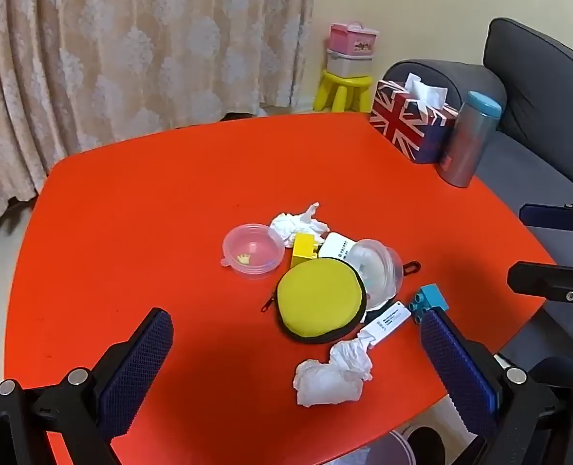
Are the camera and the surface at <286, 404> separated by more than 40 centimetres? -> No
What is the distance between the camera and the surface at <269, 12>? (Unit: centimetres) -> Looks like 105.1 centimetres.
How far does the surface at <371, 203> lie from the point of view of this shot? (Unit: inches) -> Estimated at 15.3 inches.
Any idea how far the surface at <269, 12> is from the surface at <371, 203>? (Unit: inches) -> Roughly 45.3 inches in a straight line.
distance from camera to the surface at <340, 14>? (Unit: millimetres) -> That's 1240 millimetres.
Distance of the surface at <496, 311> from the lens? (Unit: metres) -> Looks like 0.277 metres.
